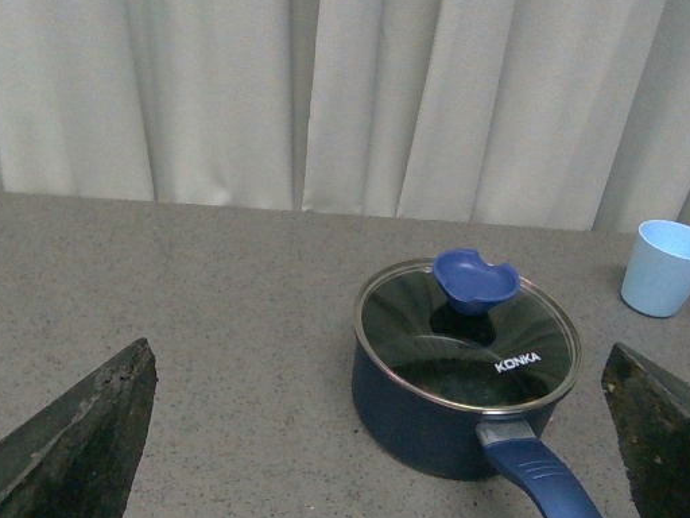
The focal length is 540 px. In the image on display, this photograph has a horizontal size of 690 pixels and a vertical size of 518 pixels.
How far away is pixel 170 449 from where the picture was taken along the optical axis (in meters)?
0.392

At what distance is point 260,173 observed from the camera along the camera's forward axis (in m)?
0.683

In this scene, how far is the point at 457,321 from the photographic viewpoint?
41.6 centimetres

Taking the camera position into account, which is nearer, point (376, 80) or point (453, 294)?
point (453, 294)

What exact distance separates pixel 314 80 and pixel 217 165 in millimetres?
175

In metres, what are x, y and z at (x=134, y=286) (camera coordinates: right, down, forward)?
(-0.221, 0.029, 0.556)

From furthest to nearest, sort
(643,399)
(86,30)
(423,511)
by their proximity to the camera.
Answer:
(86,30), (423,511), (643,399)

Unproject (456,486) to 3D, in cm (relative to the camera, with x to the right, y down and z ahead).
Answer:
(8.0, 16.5, 39.1)

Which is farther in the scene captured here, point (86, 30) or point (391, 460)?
point (86, 30)

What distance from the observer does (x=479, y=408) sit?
34.2cm

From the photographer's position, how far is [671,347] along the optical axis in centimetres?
55.3

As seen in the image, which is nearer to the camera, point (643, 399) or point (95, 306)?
point (643, 399)

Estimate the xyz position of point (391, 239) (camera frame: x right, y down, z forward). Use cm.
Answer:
(5.8, -2.4, 67.7)

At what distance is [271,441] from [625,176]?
0.590 m

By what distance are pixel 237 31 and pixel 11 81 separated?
0.935 ft

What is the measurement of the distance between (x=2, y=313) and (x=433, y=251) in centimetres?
47.1

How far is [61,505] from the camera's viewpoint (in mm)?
69

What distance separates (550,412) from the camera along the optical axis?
0.371 metres

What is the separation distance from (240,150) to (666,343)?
520 millimetres

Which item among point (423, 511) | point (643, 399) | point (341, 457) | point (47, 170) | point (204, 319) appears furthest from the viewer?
point (47, 170)

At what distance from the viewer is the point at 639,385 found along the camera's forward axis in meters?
0.090

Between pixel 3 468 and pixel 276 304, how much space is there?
488mm

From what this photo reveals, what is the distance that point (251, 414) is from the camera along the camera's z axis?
1.403 feet
